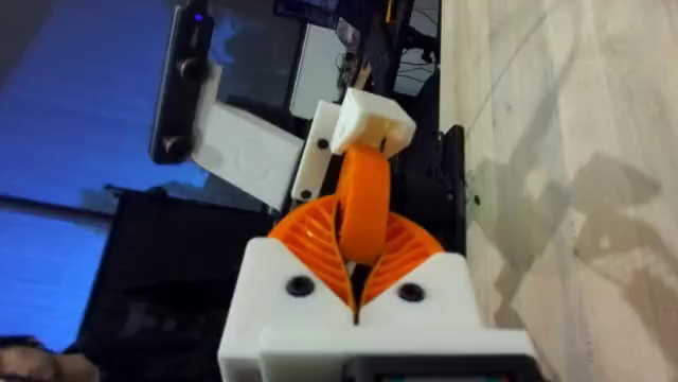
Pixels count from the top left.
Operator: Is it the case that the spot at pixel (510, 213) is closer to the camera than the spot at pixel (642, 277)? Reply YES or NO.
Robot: NO
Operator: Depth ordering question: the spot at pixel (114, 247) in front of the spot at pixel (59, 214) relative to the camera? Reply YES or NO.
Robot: YES
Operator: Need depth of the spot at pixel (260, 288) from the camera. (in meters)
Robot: 0.14
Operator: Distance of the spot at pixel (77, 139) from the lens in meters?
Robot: 2.33
